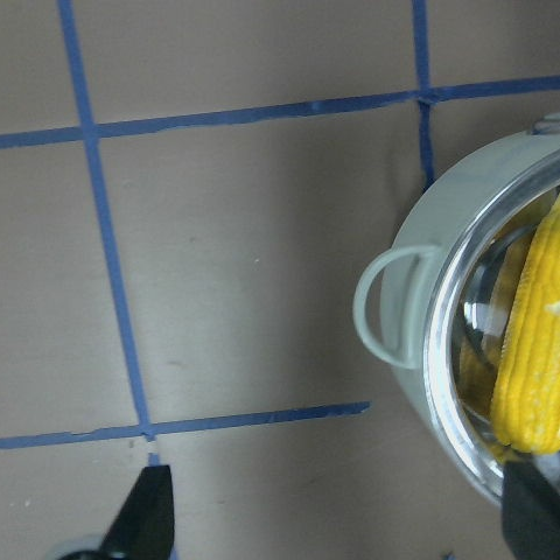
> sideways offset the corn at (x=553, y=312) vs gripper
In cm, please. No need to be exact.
Approximately 14 cm to the right.
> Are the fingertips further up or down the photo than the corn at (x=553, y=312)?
The fingertips are further down in the photo.
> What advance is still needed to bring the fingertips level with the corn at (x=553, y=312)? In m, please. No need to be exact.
0.16 m.
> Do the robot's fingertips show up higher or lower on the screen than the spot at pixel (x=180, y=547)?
In the 2D image, the robot's fingertips appear higher than the spot at pixel (x=180, y=547).
